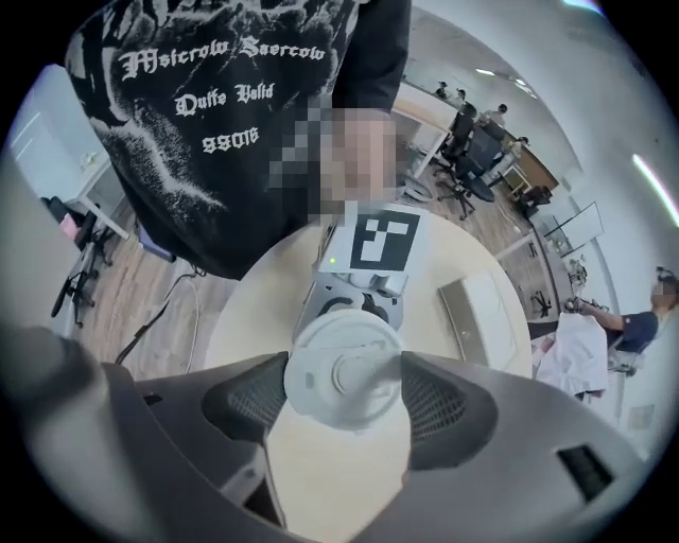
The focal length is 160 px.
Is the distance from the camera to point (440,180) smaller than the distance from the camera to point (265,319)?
No.
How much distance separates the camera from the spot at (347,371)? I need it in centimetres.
9.2 centimetres.
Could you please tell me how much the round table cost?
The photo can't show that.
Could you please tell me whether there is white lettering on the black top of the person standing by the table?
Yes, there is white lettering on the black top.
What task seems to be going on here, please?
Gripping a round white object.
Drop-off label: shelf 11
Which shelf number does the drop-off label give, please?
Shelf 11.
